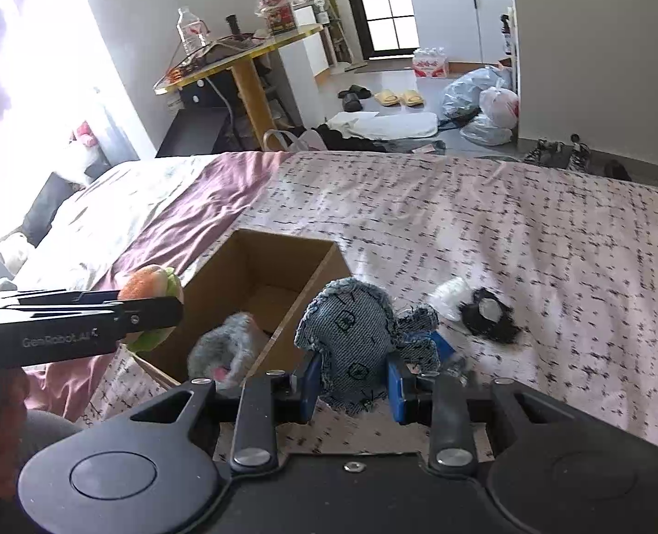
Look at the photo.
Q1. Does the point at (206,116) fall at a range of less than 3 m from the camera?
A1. yes

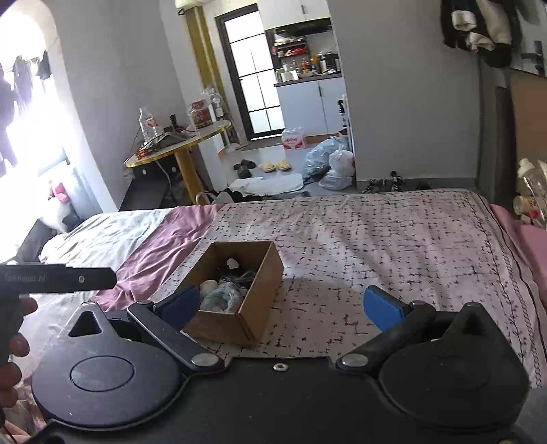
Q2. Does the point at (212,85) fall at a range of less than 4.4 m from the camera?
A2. yes

